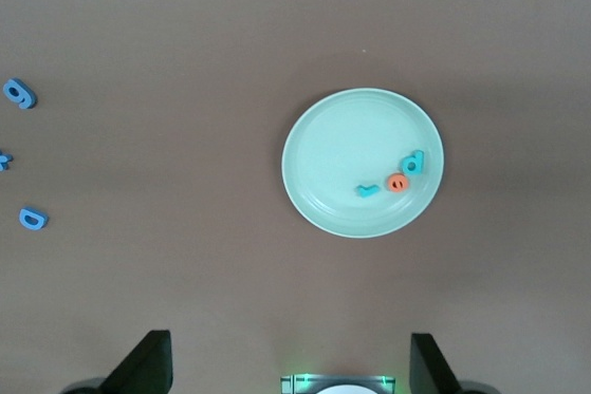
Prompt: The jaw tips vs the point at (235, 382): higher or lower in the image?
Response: In the image, the jaw tips appear higher than the point at (235, 382).

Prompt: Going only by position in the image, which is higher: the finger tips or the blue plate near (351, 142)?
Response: The blue plate near (351, 142) is higher in the image.

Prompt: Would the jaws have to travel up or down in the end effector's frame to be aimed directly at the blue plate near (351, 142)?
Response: Shift up.

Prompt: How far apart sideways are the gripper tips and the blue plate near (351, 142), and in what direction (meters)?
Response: It comes to 0.051 meters to the right.

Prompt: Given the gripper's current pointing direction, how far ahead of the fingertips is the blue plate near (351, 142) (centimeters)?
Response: Estimated 35.8 centimeters.

